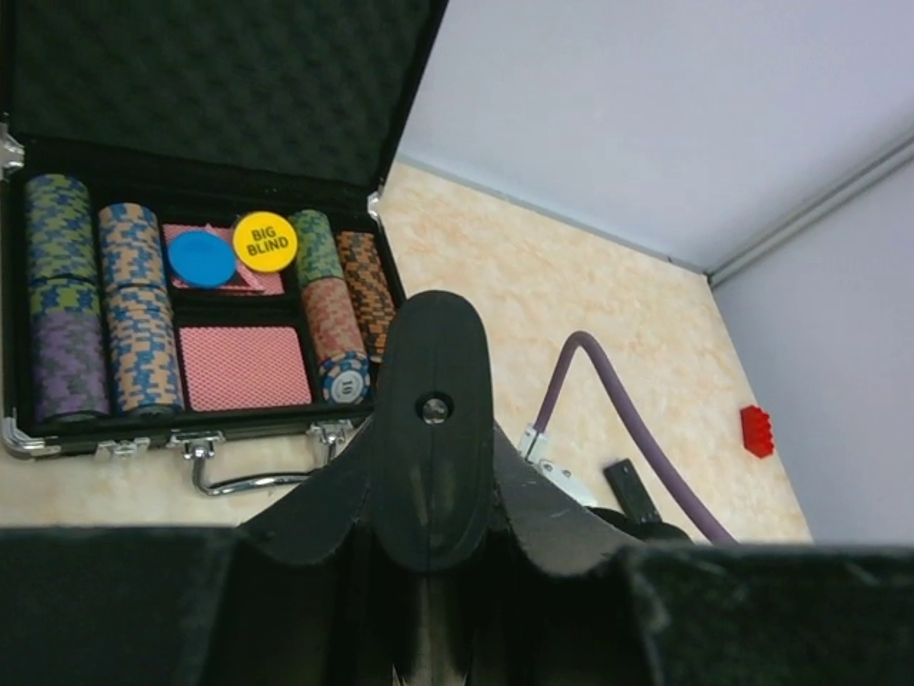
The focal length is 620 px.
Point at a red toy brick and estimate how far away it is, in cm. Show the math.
Location: (757, 420)
Endpoints: (754, 407), (760, 458)
Size in pixels = √((760 − 754)² + (458 − 407)²) = 51 px
True size ≈ 6.7 cm
Distance from the camera = focal length × true size / size in pixels = 620 × 6.7 / 51 = 81.5 cm
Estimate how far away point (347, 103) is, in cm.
52.1
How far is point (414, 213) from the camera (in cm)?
67.4
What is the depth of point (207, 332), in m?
0.445
